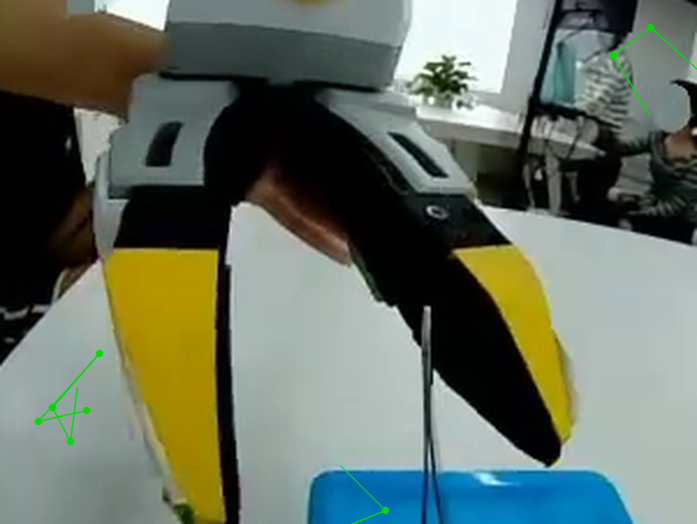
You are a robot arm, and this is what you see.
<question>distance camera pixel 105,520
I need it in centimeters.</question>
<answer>~19.1 cm</answer>
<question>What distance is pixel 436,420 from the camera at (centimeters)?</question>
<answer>~27.1 cm</answer>
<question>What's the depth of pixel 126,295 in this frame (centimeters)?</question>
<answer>~8.3 cm</answer>
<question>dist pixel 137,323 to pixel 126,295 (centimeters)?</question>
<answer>~0.7 cm</answer>
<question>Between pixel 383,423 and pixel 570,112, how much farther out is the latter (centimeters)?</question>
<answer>~138.1 cm</answer>
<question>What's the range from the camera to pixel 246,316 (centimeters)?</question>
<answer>~37.5 cm</answer>
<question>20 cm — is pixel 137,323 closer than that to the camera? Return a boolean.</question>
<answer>true</answer>
